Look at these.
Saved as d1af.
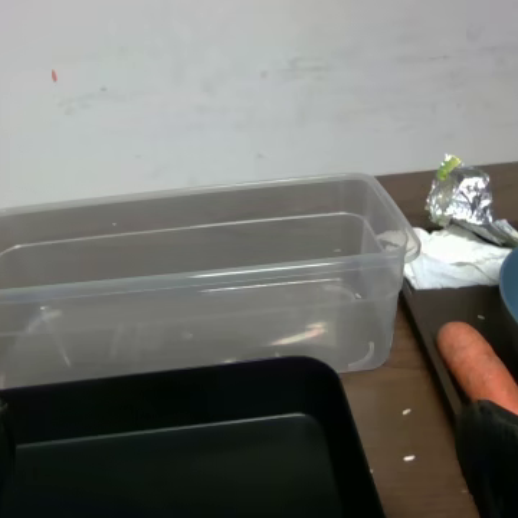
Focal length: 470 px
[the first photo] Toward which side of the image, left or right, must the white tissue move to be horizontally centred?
Left
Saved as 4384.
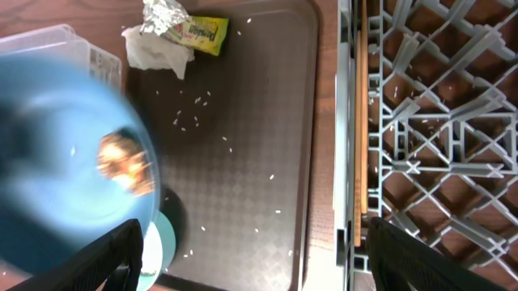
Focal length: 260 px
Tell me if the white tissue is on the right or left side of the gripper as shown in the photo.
Left
